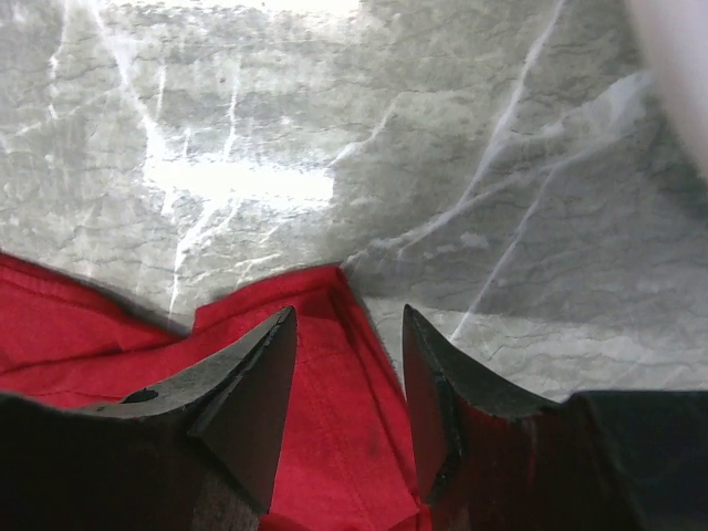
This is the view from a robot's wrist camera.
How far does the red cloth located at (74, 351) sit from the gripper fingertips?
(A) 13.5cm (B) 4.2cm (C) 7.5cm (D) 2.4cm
A
